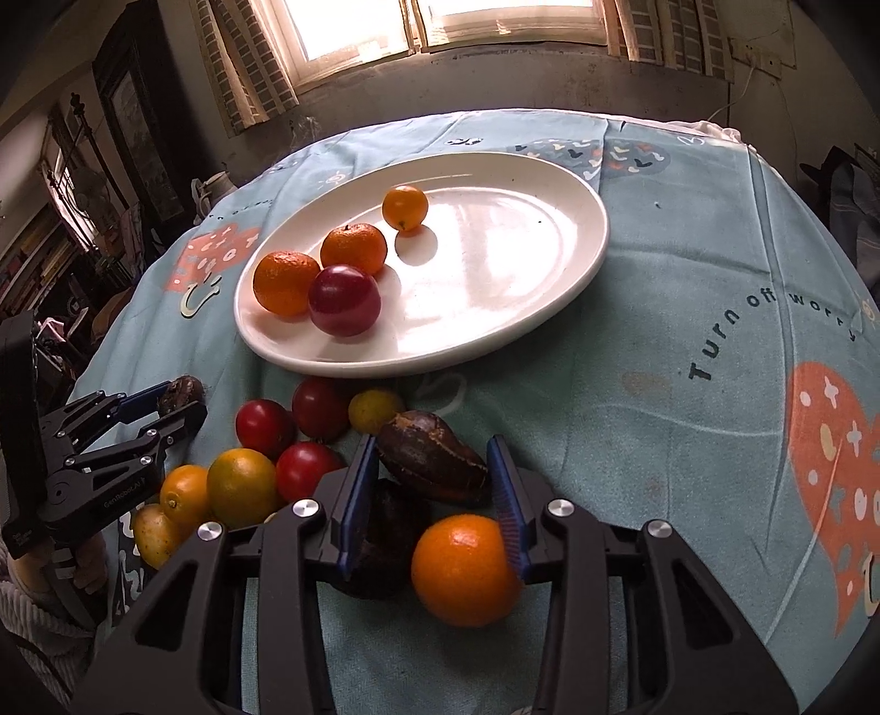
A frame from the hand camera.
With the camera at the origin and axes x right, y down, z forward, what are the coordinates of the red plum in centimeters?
-4.6, -3.0, 16.6
